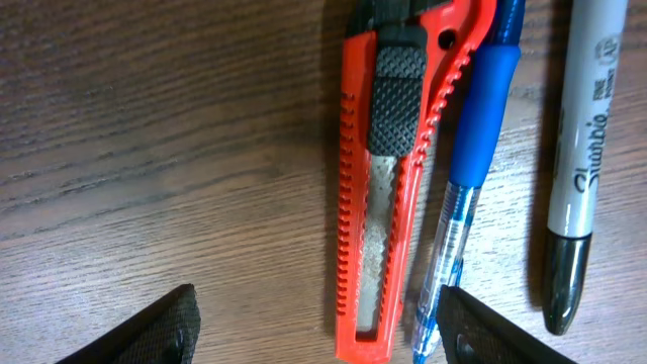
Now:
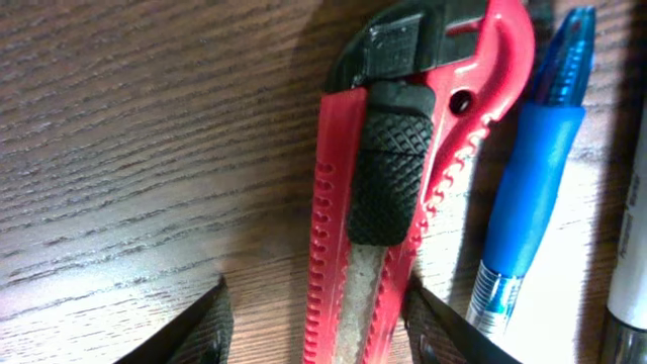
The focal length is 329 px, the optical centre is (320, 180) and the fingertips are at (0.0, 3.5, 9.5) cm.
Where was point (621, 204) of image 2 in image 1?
[555, 137]
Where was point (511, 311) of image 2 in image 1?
[470, 221]
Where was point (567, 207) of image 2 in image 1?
[515, 138]
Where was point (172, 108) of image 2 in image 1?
[212, 42]
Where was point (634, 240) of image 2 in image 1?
[563, 161]
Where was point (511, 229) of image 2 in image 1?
[468, 146]
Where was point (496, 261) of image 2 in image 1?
[459, 176]
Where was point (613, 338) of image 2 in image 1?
[550, 252]
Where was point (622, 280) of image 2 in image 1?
[557, 198]
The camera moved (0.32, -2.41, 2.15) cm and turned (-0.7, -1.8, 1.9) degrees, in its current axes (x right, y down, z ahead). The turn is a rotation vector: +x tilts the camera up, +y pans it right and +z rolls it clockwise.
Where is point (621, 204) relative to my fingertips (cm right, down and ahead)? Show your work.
Same point in image 1: (555, 137)
Lens distortion: small
With the camera's turn undone = (555, 137) rotated by (0.7, 1.8, -1.9) degrees = (570, 124)
Shift in y = 124 - 204 = -80 px
Pixels from centre = 124 - 180 = -56 px
Depth = (focal length × move down - pixels from centre × move ahead) / shift = (329 × (-2.41) - (-56) × 2.15) / (-80) = (-792.89 - (-120.4)) / (-80) = -672.49 / (-80) = 8.4 cm
Right of the camera = (x - centre x) × depth / focal length = (621 - 320) × 8.4 / 329 = 7.7 cm
Down from the camera = (y - centre y) × depth / focal length = (204 - 180) × 8.4 / 329 = 0.6 cm
Offset = (right, down, depth) - fingertips = (7.7, 0.6, 8.4) - (0.0, 3.5, 9.5) = (7.7, -2.9, -1.1) cm
Between the fingers? no
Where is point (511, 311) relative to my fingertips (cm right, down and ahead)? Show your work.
Same point in image 1: (470, 221)
Lens distortion: small
With the camera's turn undone = (470, 221) rotated by (0.7, 1.8, -1.9) degrees = (484, 212)
Shift in y = 212 - 311 = -99 px
Pixels from centre = 212 - 180 = 32 px
Depth = (focal length × move down - pixels from centre × move ahead) / shift = (329 × (-2.41) - 32 × 2.15) / (-99) = (-792.89 - 68.8) / (-99) = -861.69 / (-99) = 8.7 cm
Right of the camera = (x - centre x) × depth / focal length = (511 - 320) × 8.7 / 329 = 5.1 cm
Down from the camera = (y - centre y) × depth / focal length = (311 - 180) × 8.7 / 329 = 3.5 cm
Offset = (right, down, depth) - fingertips = (5.1, 3.5, 8.7) - (0.0, 3.5, 9.5) = (5.1, 0.0, -0.8) cm
Between the fingers? no
